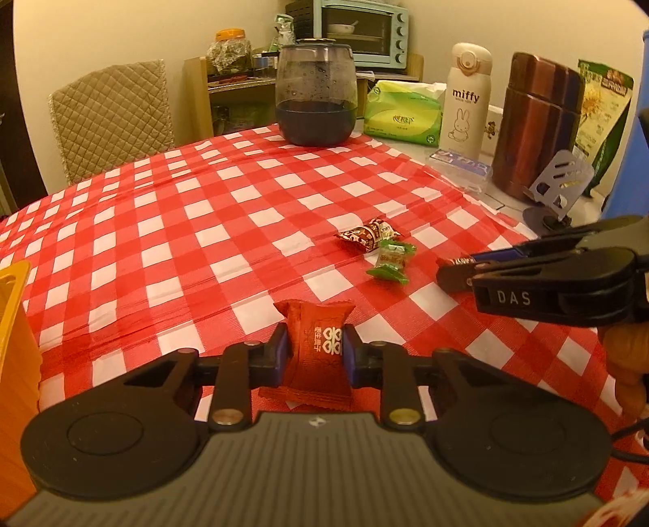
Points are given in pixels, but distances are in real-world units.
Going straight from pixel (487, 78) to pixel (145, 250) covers 46.5 cm.
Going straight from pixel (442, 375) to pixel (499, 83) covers 111.6 cm.
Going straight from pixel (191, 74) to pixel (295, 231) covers 93.7 cm.
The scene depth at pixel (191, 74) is 84.6 cm.
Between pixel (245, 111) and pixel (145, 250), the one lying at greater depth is pixel (245, 111).
